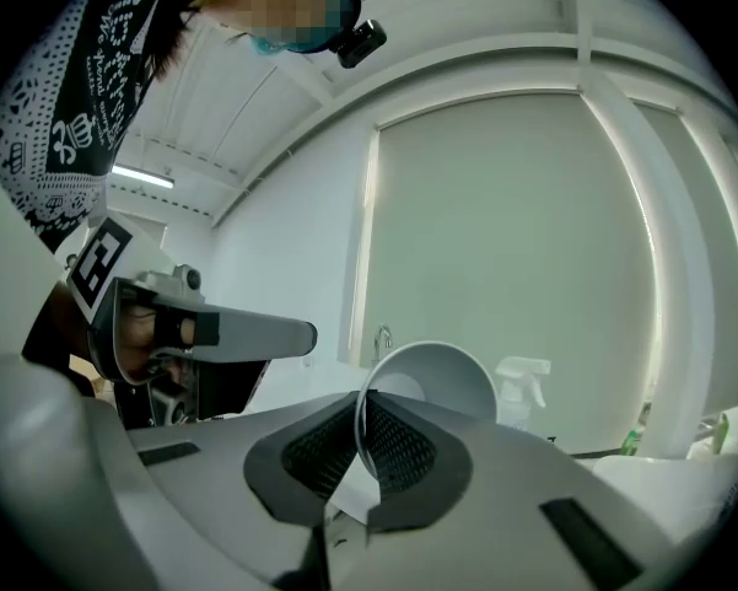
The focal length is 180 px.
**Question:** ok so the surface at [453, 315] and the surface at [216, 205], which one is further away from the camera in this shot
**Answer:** the surface at [216, 205]

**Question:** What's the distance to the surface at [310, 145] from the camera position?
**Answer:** around 1.67 m

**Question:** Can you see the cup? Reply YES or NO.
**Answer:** YES

